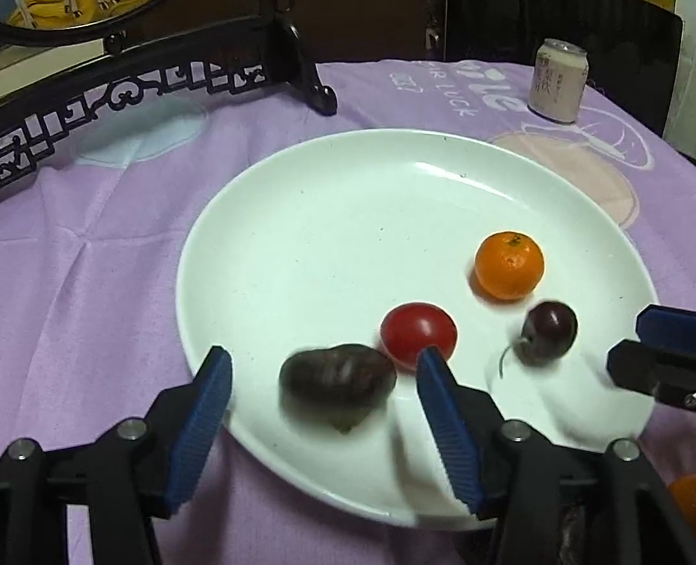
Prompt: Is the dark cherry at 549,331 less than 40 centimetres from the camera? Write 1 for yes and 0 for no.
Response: 1

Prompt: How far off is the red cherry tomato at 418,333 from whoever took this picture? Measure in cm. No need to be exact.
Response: Roughly 16 centimetres.

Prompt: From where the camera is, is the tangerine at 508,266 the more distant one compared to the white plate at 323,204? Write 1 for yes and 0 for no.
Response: 0

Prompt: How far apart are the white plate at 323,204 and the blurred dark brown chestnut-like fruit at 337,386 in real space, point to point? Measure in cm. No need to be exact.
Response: Roughly 14 centimetres.

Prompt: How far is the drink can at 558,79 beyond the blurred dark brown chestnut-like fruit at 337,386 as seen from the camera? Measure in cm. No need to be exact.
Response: Roughly 21 centimetres.

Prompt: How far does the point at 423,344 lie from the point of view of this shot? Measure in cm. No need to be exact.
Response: Roughly 16 centimetres.

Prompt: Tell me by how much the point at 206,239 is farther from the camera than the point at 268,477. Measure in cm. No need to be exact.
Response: Roughly 5 centimetres.

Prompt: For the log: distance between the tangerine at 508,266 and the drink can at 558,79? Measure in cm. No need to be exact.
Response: Roughly 31 centimetres.

